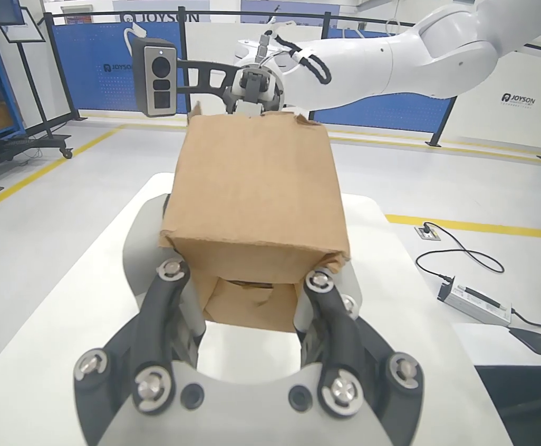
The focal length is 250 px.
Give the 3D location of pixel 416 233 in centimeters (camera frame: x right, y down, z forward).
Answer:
(90.9, 6.2, 163.6)

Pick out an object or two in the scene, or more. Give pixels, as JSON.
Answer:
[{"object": "black cable", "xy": [318, 71]}]

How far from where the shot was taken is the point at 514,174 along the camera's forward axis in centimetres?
252.1

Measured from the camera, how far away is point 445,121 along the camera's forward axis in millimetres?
2967

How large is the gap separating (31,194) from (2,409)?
1.947 m

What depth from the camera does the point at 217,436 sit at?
50 millimetres

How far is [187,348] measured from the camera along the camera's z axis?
3.40 inches

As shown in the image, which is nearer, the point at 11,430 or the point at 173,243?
the point at 173,243

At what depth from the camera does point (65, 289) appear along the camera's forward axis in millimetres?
338

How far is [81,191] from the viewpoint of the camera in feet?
5.327

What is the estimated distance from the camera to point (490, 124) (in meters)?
2.960

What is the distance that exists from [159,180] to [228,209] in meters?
0.614

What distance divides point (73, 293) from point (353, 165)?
2.436 metres

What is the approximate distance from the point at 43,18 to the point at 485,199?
180.87 inches

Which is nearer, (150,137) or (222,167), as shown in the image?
(222,167)

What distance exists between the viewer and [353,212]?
2.047 feet

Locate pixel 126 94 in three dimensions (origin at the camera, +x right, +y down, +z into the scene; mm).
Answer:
(-1712, -1538, 2793)
